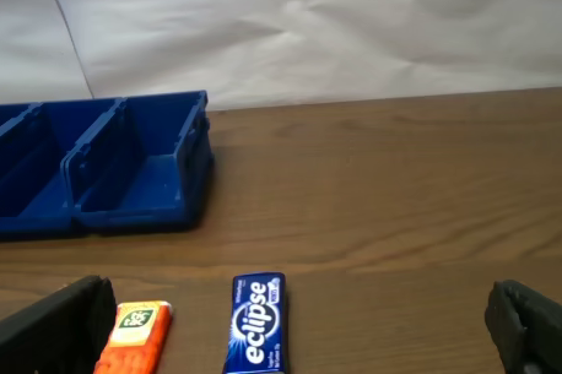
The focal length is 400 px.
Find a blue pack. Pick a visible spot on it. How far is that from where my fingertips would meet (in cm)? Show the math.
Where the fingertips would meet: pixel (305, 280), depth ≈ 9.9 cm
Blue pack: pixel (259, 318), depth ≈ 26.4 cm
Ahead = object depth − fingertip depth = 26.4 − 9.9 = 16.5 cm
Right of the fingertips ≈ -3.0 cm
Down from the fingertips ≈ 7.6 cm
Distance = √(ahead² + right² + down²) = √(16.5² + (-3.0)² + 7.6²) = 18.4 cm
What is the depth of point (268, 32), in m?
0.556
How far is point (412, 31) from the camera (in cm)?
57.0
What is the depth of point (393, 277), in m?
0.318
